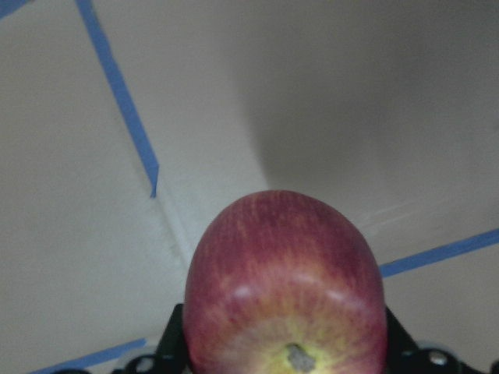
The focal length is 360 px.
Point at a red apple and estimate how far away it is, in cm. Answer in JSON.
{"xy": [284, 286], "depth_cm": 12.1}
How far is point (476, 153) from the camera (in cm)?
22.0
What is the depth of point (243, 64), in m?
0.215
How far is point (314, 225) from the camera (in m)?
0.136
